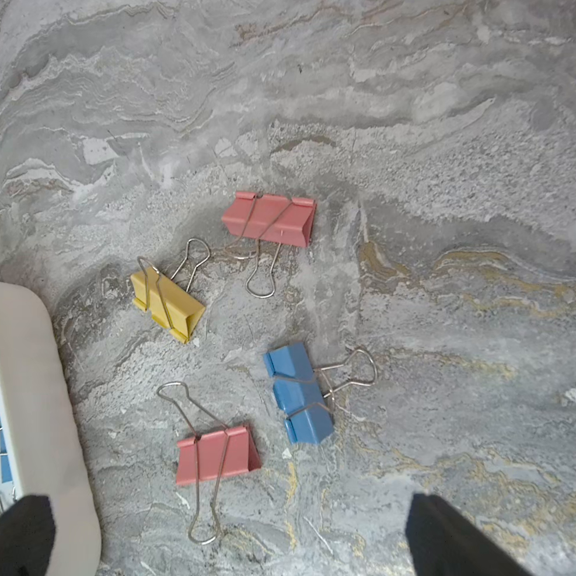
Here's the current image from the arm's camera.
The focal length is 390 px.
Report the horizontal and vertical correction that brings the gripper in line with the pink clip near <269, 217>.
right by 1.9cm and up by 2.1cm
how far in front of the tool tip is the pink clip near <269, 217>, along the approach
16.2cm
